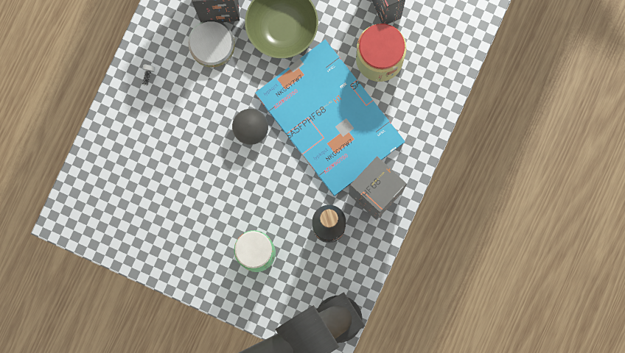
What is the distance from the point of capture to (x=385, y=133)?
2891 mm

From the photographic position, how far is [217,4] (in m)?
2.769

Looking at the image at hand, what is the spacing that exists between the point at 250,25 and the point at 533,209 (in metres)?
1.016

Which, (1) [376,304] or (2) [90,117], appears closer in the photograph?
(2) [90,117]

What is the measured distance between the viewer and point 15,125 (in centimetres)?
365.1

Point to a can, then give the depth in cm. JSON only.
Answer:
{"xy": [211, 43], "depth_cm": 289.4}

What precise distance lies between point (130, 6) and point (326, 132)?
3.142ft

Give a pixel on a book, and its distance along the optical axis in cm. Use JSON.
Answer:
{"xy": [329, 117], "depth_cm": 289.5}

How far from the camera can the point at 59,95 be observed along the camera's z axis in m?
3.656

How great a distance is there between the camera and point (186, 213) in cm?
290.0

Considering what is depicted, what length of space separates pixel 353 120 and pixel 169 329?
93.2 centimetres

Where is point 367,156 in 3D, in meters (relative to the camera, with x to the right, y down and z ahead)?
(0.101, -0.037, 2.887)

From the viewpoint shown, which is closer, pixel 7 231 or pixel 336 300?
pixel 336 300

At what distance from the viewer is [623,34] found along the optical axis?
11.996 ft

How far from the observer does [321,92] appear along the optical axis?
290.0 cm

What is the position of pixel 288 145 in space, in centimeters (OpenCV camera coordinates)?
(-4.4, -5.8, 291.0)

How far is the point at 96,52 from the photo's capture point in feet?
12.025

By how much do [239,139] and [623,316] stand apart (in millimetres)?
1181
